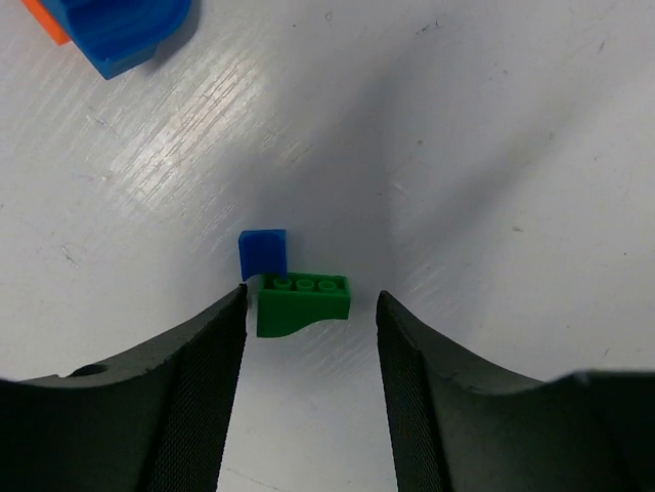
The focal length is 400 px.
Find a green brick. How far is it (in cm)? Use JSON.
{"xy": [292, 302], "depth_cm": 13.7}
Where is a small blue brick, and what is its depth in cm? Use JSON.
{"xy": [262, 248], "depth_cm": 13.9}
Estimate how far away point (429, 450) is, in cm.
7.3
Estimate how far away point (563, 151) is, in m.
0.139
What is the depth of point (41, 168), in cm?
13.0
